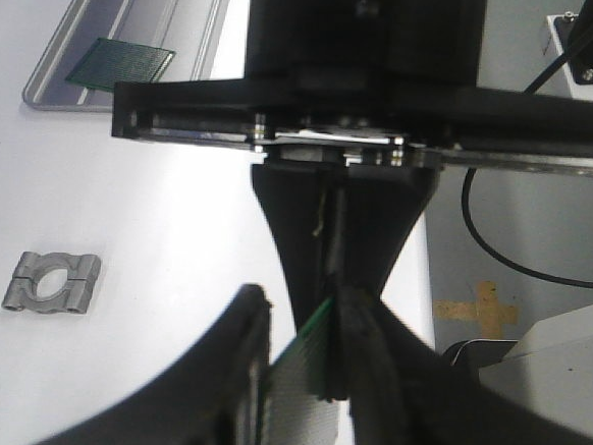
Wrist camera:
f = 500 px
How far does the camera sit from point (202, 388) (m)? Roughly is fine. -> Its depth is about 0.07 m.
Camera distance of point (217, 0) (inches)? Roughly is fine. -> 19 in.
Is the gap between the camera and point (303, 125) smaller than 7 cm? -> No
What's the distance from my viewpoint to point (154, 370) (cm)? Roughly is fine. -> Approximately 30 cm.
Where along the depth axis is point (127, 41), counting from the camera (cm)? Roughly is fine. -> 46 cm from the camera.
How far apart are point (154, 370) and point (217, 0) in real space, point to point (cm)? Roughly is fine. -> approx 35 cm
